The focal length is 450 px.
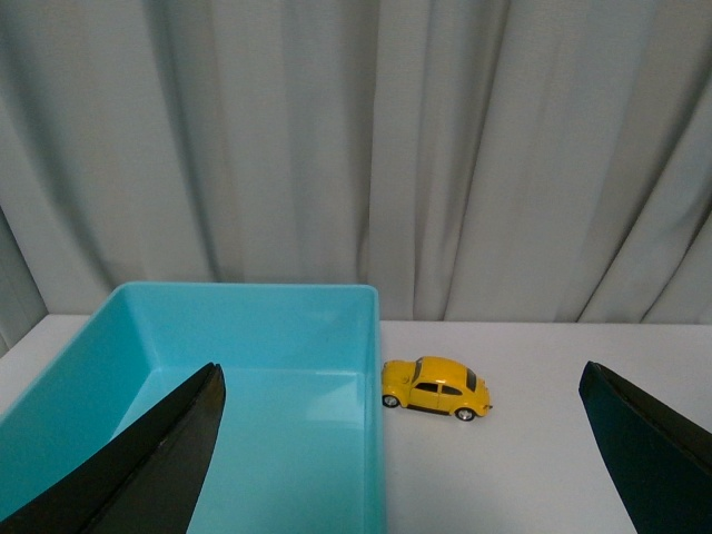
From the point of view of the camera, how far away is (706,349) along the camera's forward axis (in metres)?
0.509

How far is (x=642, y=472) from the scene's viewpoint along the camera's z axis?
0.268ft

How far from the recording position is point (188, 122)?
16.40 inches

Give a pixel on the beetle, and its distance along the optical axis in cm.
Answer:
(436, 386), 39.8 cm

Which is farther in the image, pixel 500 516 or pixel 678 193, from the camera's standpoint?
pixel 678 193

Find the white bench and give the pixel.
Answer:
(556, 456)

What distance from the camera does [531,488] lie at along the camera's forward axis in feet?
1.176

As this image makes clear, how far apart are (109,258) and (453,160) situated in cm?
39.7

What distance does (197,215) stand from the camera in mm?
456

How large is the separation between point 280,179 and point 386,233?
0.119m

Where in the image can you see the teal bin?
[251,322]

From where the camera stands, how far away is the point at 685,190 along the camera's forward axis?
43.6 centimetres

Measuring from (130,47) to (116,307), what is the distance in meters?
0.222

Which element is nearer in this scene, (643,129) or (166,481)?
(166,481)

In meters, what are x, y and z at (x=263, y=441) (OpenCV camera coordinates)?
(-0.081, 0.147, 0.389)

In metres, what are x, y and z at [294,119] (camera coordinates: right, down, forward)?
(-0.055, -0.138, 0.397)

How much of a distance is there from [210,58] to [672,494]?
1.388 ft

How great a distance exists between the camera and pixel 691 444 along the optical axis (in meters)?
0.073

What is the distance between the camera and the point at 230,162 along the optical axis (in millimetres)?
420

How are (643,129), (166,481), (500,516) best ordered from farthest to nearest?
(643,129) → (500,516) → (166,481)
